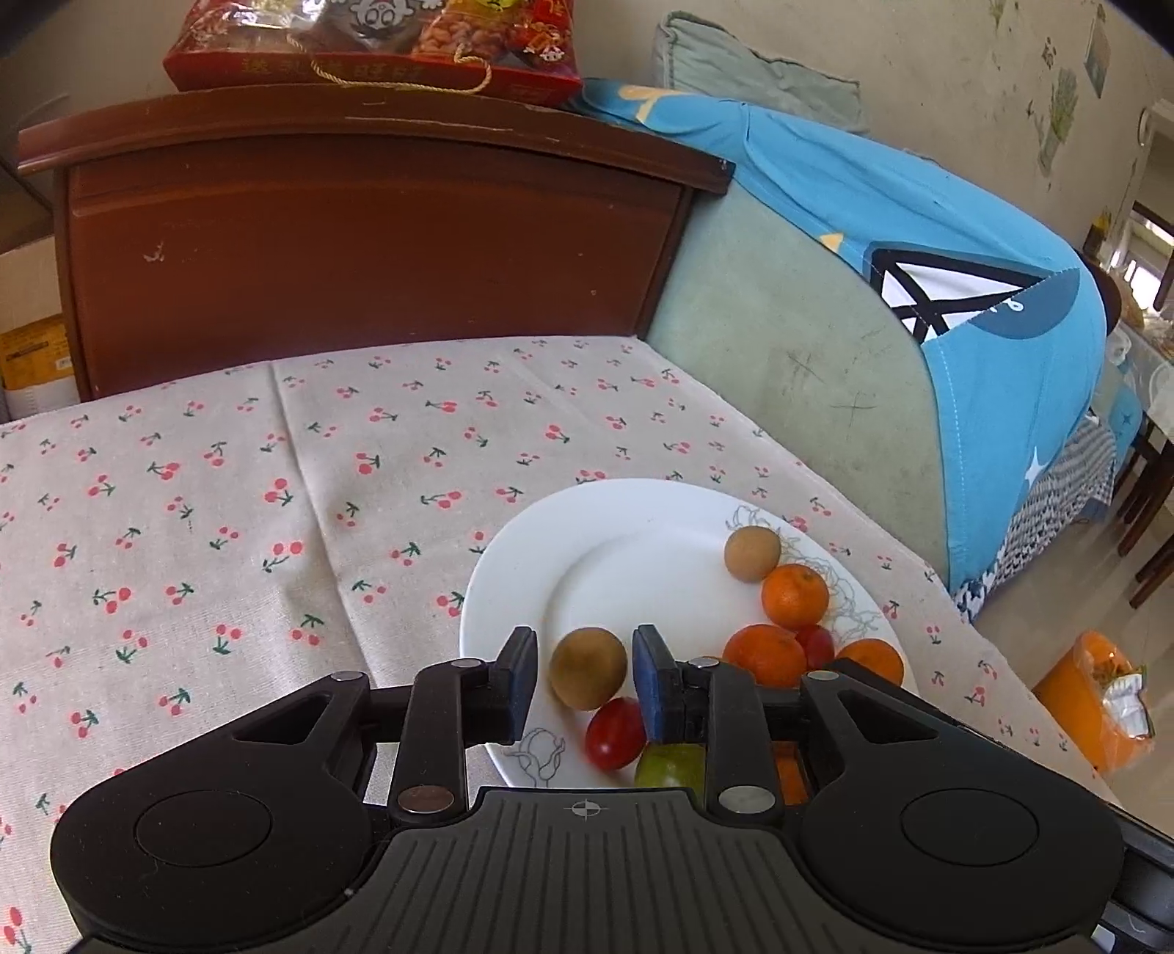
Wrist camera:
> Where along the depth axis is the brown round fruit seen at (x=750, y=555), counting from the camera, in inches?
approximately 9.4 inches
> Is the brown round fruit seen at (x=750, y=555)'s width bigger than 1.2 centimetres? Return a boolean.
true
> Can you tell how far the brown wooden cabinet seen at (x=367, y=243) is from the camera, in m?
approximately 0.285 metres
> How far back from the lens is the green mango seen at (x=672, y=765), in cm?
approximately 14.4 centimetres
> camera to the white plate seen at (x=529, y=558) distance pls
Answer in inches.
approximately 8.5 inches
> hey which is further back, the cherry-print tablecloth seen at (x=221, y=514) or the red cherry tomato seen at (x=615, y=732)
the cherry-print tablecloth
